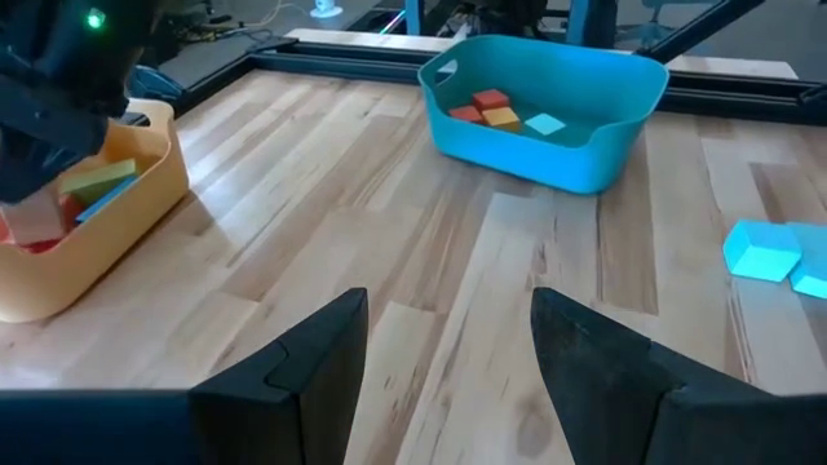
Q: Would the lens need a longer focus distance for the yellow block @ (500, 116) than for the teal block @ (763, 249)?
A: yes
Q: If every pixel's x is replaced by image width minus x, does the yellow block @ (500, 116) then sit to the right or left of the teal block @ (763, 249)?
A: right
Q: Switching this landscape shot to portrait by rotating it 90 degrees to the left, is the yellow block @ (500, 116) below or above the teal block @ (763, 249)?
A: below
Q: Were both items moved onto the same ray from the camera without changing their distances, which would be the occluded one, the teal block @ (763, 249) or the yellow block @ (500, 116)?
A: the yellow block
